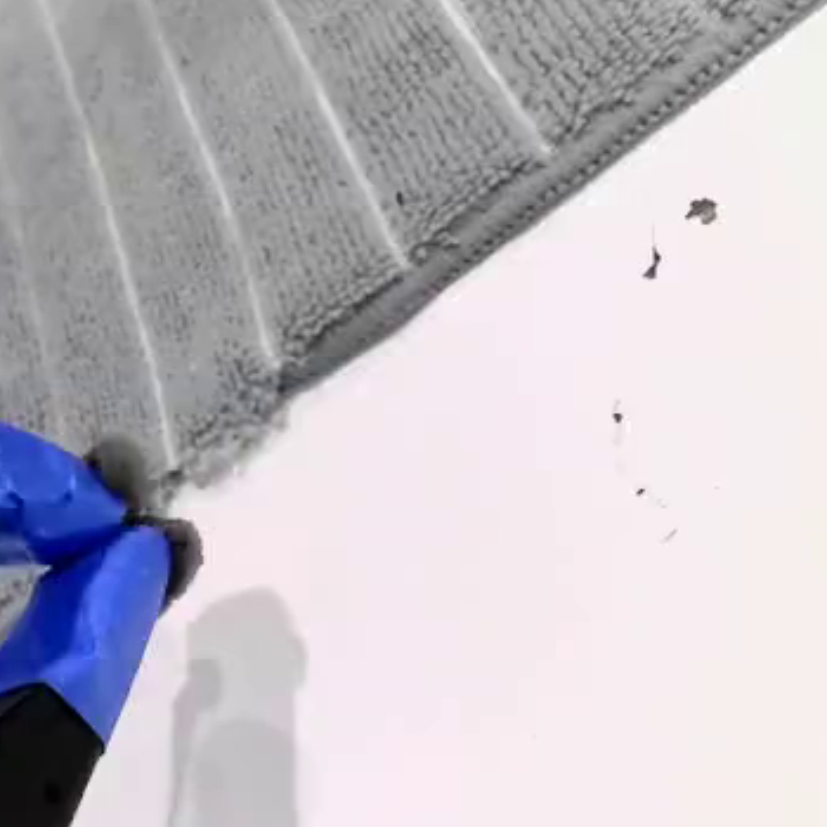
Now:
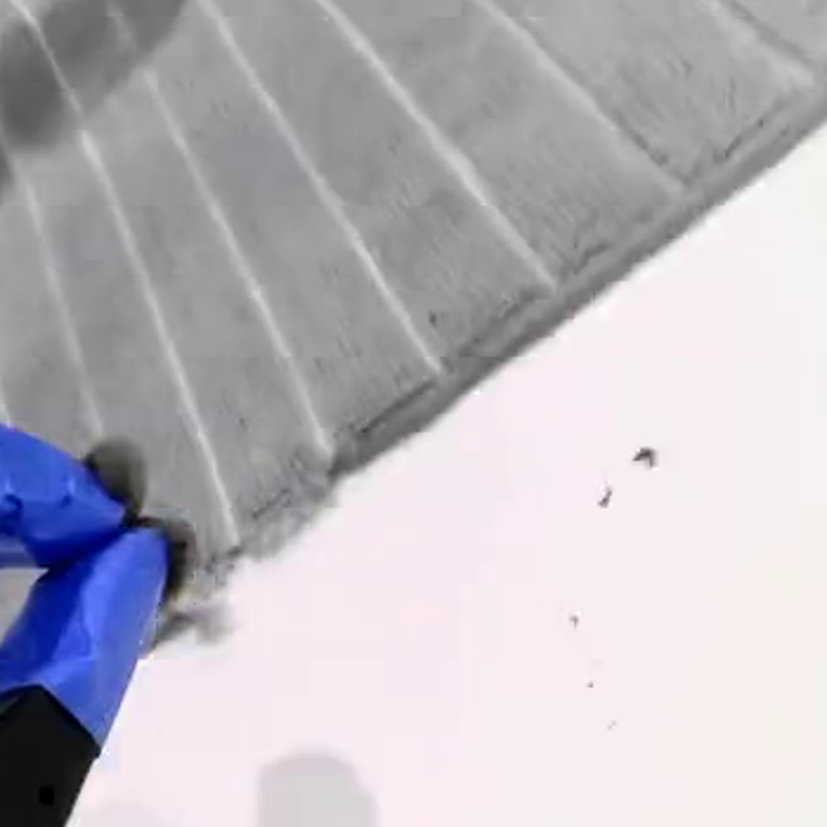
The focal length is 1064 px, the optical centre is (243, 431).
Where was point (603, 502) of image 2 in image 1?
[647, 277]
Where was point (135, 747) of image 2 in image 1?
hidden
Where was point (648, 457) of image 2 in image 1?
[707, 212]
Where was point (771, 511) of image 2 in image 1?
out of view
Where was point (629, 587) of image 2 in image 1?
[682, 382]
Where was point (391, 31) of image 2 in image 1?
out of view
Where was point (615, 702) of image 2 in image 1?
[665, 531]
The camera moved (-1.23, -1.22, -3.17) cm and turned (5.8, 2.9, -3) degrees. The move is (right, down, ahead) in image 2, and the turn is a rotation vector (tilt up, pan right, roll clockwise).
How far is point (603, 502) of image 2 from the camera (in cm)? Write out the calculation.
In image 1: (647, 277)
Lens distortion: small
Without the rotation = (647, 277) rotated by (-5.8, -2.9, 3) degrees = (588, 407)
Disparity in y = 407 - 502 = -95 px
Pixels from centre = 407 - 431 = -24 px
Depth = (focal length * move down - pixels from centre * move ahead) / disparity = (1064 * (-1.22) - (-24) * (-3.17)) / (-95) = (-1298.08 - 76.08) / (-95) = -1374.16 / (-95) = 14.5 cm
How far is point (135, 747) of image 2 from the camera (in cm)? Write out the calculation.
In image 1: hidden, so can't triangulate
Estimated depth: about 17.9 cm
